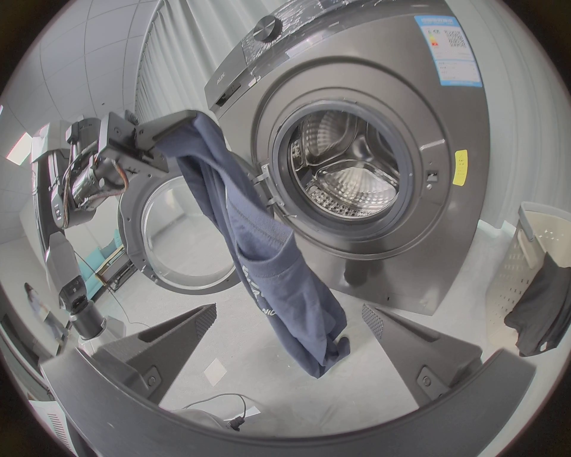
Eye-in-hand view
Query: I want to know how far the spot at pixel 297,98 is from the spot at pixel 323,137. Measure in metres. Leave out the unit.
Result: 0.324
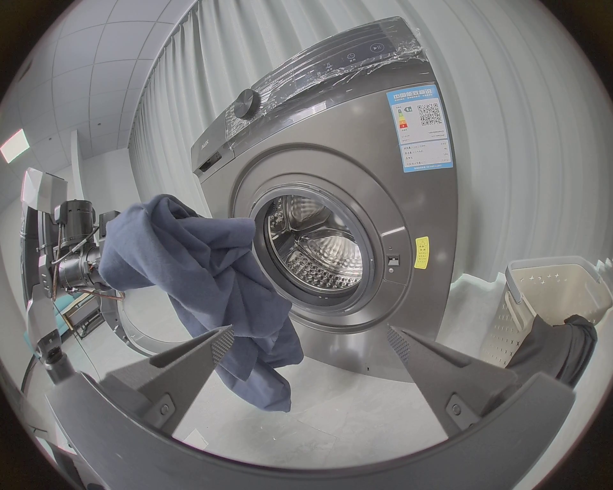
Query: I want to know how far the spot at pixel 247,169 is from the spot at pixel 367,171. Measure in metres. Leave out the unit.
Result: 0.244
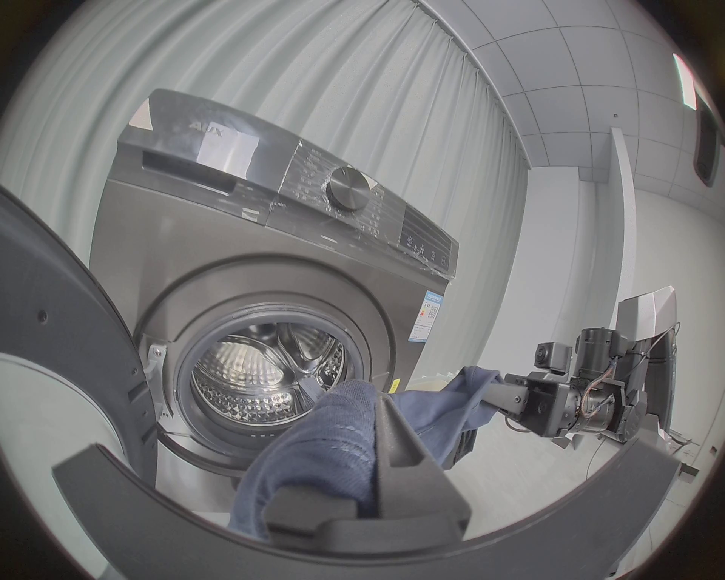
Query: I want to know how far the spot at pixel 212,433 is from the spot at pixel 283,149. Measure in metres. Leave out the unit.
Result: 0.442
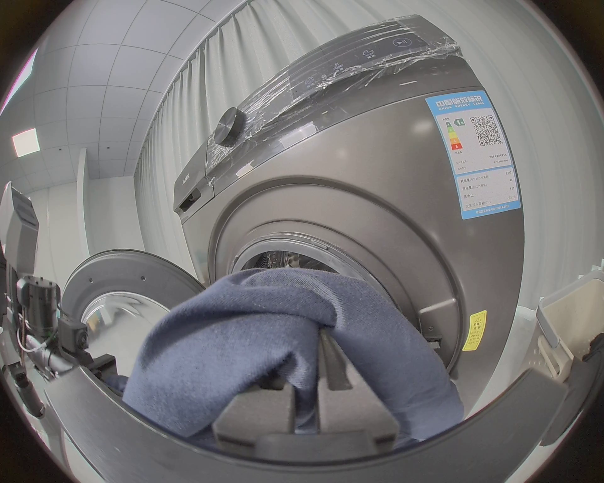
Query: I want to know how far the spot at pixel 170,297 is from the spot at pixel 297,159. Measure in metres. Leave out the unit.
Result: 0.345
